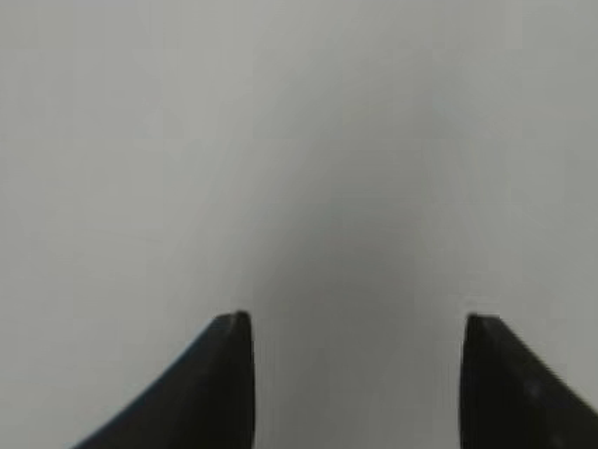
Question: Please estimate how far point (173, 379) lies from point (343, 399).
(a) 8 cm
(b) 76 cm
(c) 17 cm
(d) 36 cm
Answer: c

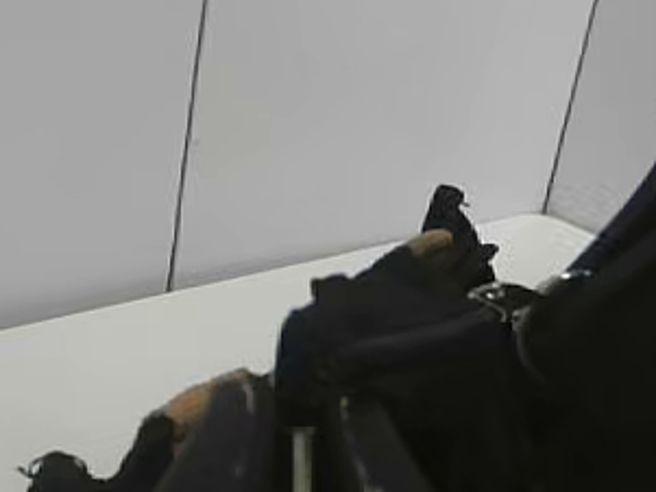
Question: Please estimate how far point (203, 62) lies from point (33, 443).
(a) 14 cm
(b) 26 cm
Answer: b

